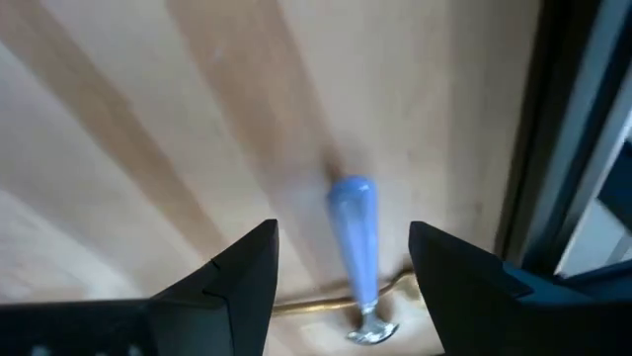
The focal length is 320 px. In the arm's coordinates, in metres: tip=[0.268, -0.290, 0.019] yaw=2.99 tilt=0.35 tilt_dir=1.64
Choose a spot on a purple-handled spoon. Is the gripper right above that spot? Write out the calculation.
Purple-handled spoon: pixel (353, 232)
Spot straight below the gripper: (344, 186)
Offset right in the picture: about 0.005 m
Offset up in the picture: about -0.026 m
Picture right, in the arm's axes = (cos(yaw), sin(yaw)) = (cos(2.99), sin(2.99)) = (-0.989, 0.151)
Picture up, in the arm's axes = (-sin(yaw), cos(yaw)) = (-0.151, -0.989)
Move = offset right * picture right + offset up * picture up = 0.005 * (-0.989, 0.151) + (-0.026) * (-0.151, -0.989) = (-0.001, 0.026) m
Target = tip + move = (0.268, -0.290) + (-0.001, 0.026) = (0.267, -0.264) m
Length of the move = sqrt((-0.001)^2 + 0.026^2) = 0.026 m
Lined up (within 0.02 m)? 0.026 >= 0.02, so no
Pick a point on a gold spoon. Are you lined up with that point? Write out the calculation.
Gold spoon: pixel (311, 306)
Spot straight below the gripper: (344, 186)
Offset right in the picture: about -0.014 m
Offset up in the picture: about -0.108 m
Picture right, in the arm's axes = (cos(yaw), sin(yaw)) = (cos(2.99), sin(2.99)) = (-0.989, 0.151)
Picture up, in the arm's axes = (-sin(yaw), cos(yaw)) = (-0.151, -0.989)
Move = offset right * picture right + offset up * picture up = -0.014 * (-0.989, 0.151) + (-0.108) * (-0.151, -0.989) = (0.030, 0.105) m
Target = tip + move = (0.268, -0.290) + (0.030, 0.105) = (0.298, -0.185) m
Length of the move = sqrt(0.030^2 + 0.105^2) = 0.109 m
Lined up (within 0.02 m)? 0.109 >= 0.02, so no
